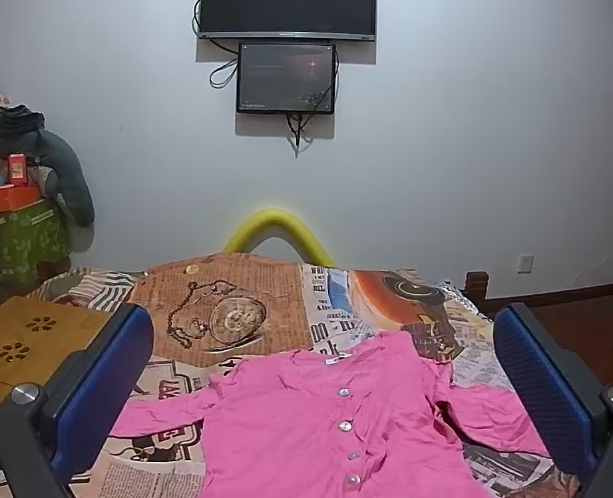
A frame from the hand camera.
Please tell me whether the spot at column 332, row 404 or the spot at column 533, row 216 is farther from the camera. the spot at column 533, row 216
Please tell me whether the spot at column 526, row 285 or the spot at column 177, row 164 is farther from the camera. the spot at column 526, row 285
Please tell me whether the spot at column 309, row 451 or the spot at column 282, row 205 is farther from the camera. the spot at column 282, row 205
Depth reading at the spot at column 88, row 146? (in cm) approx. 165 centimeters
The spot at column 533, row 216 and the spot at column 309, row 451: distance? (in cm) approx. 183 centimeters
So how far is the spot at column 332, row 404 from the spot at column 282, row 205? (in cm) approx. 130 centimeters
